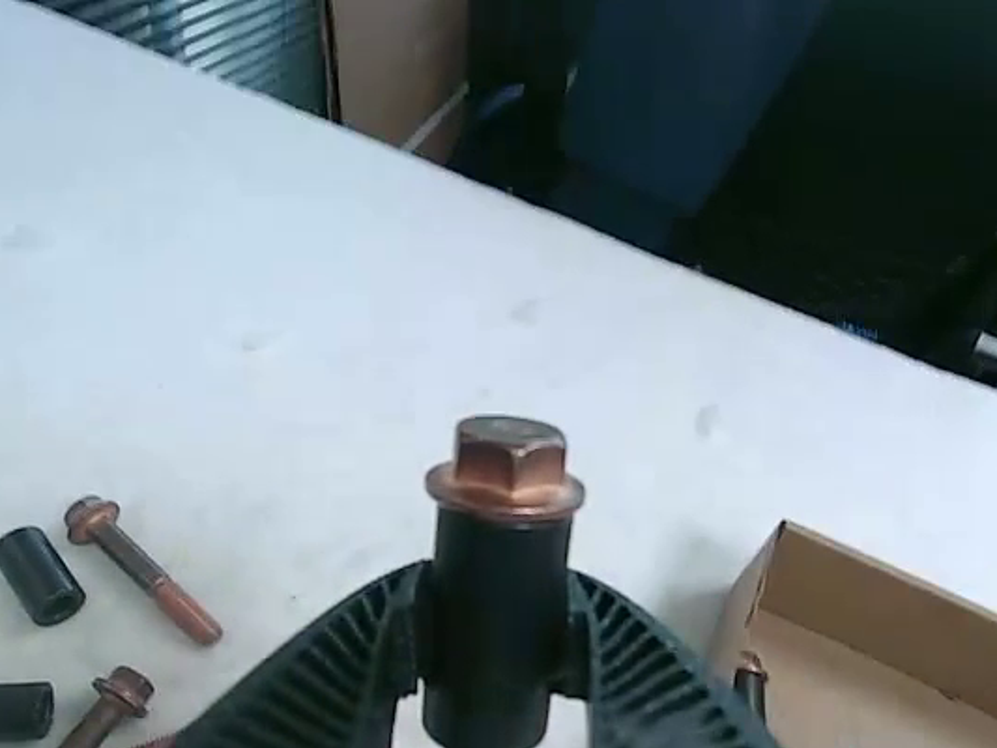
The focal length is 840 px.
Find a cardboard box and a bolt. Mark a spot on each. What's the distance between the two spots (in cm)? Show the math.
Cardboard box: pixel (930, 715), depth: about 33.3 cm
Bolt: pixel (90, 518), depth: about 31.2 cm
Gap in the image plane: about 32.9 cm
Depth gap = 33.3 - 31.2 = 2.1 cm
Straight-line distance = sqrt(gap in the image plane^2 + depth gap^2) = sqrt(32.9^2 + 2.1^2) = 33.0 cm
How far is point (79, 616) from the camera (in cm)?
30.0
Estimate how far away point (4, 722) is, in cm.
26.2
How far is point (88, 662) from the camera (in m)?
0.290
